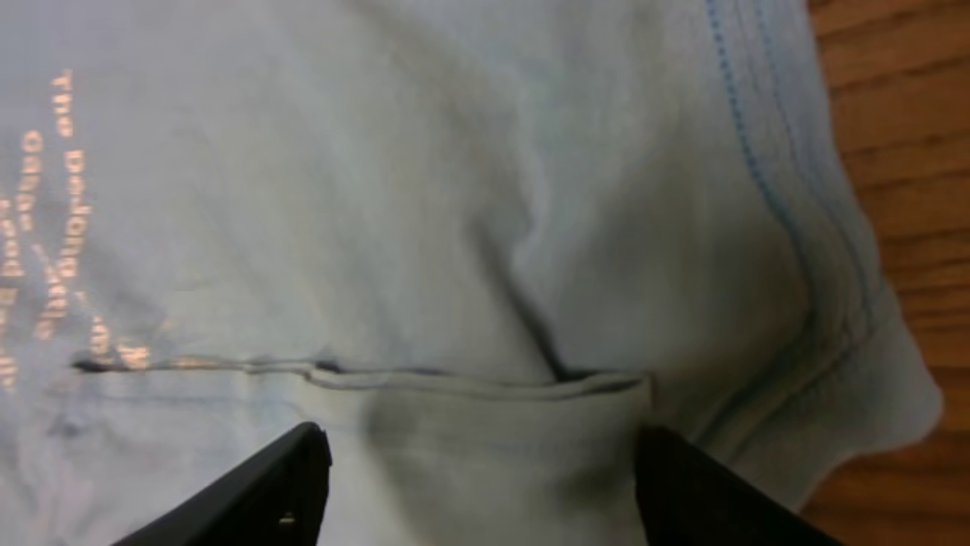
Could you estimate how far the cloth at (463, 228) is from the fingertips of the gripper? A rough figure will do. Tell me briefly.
Looks like 2 inches.
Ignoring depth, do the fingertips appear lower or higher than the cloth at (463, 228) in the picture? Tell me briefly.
In the picture, the fingertips appear lower than the cloth at (463, 228).
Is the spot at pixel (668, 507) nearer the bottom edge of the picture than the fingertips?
Yes.
